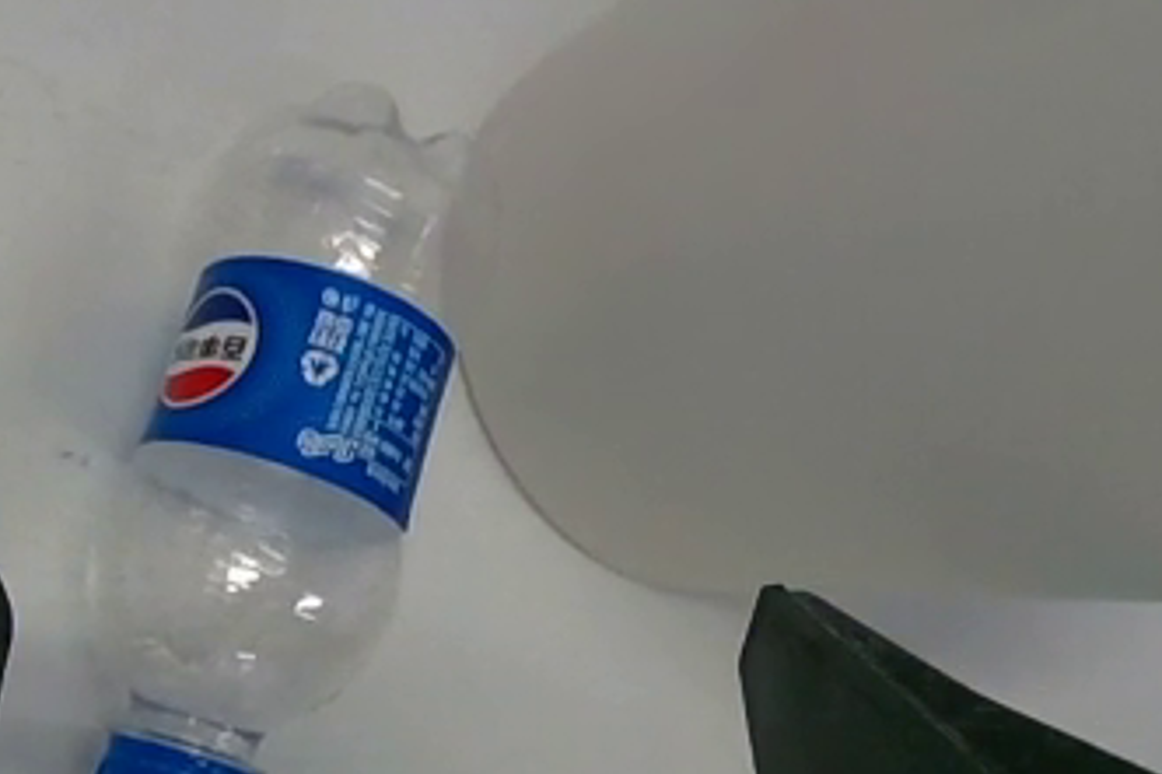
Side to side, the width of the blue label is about 54 mm.
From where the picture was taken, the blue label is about 262 mm away.
